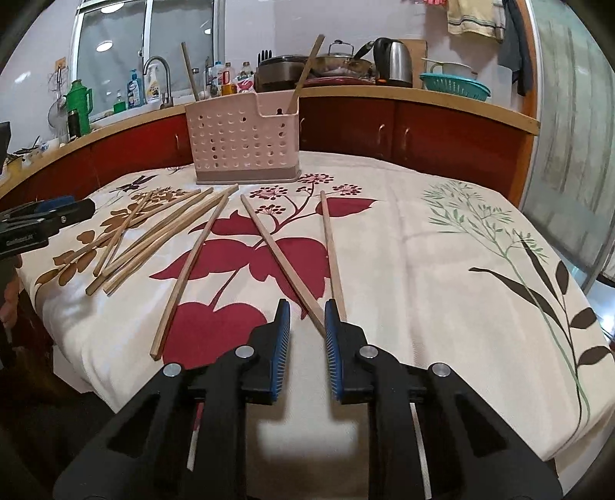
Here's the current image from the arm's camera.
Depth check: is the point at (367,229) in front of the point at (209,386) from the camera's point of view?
no

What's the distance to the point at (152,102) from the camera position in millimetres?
1016 millimetres

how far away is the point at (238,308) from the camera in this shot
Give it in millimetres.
154 millimetres

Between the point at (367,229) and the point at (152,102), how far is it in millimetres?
1553 millimetres

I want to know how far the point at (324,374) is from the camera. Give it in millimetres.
114 millimetres

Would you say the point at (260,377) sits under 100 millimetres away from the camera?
yes

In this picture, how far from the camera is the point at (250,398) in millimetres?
64 millimetres

